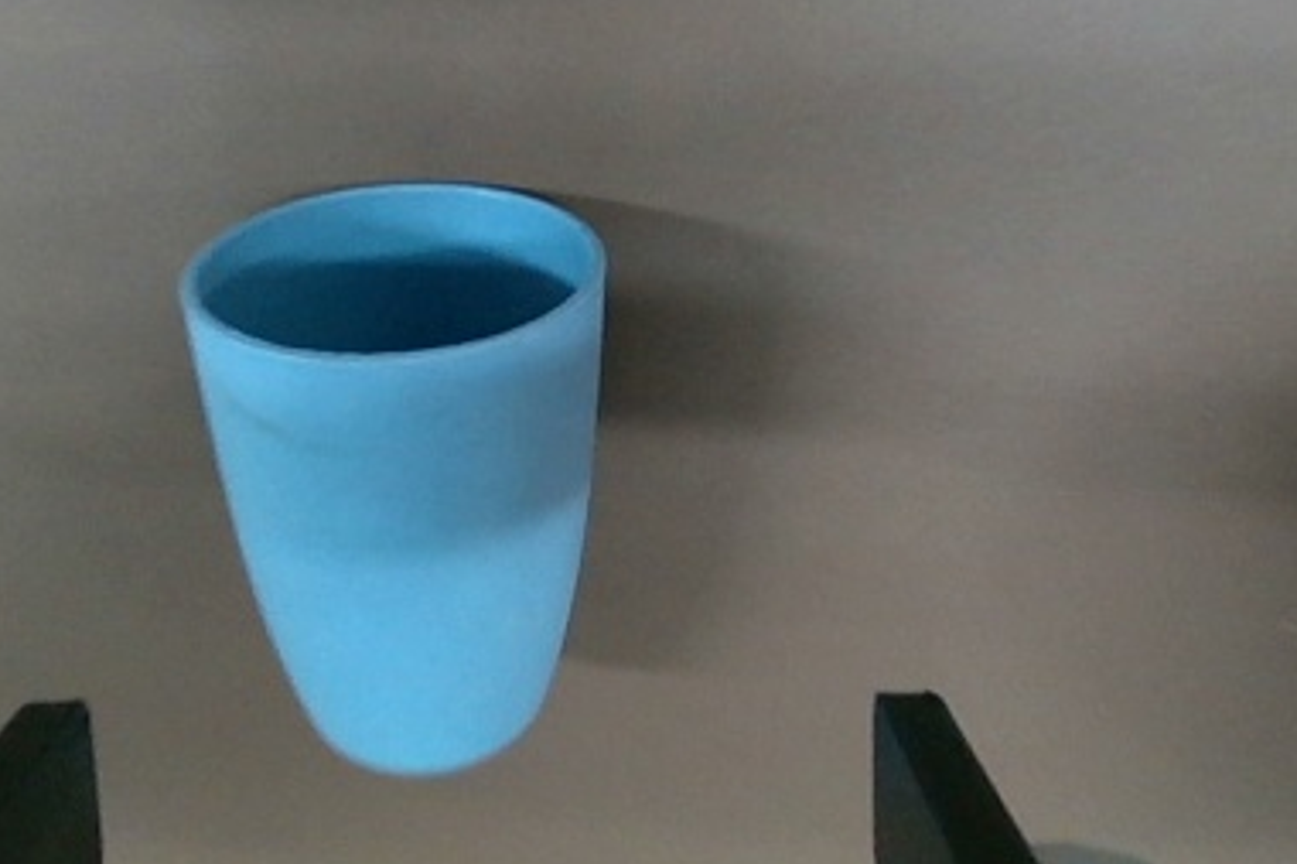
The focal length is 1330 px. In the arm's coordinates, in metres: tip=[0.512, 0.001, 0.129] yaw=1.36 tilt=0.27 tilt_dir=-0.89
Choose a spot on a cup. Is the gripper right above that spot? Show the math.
Cup: at (404, 459)
Spot straight below the gripper: (599, 399)
Gap right in the picture ≈ -0.030 m
Gap up in the picture ≈ 0.001 m
Picture right, in the arm's axes = (cos(yaw), sin(yaw)) = (cos(1.36), sin(1.36)) = (0.209, 0.978)
Picture up, in the arm's axes = (-sin(yaw), cos(yaw)) = (-0.978, 0.209)
Move = gap right * picture right + gap up * picture up = -0.030 * (0.209, 0.978) + 0.001 * (-0.978, 0.209) = (-0.007, -0.029) m
Target = tip + move = (0.512, 0.001) + (-0.007, -0.029) = (0.505, -0.028) m
Distance to move = sqrt((-0.007)^2 + (-0.029)^2) = 0.030 m
Lined up (within 0.02 m)? 0.030 >= 0.02, so no
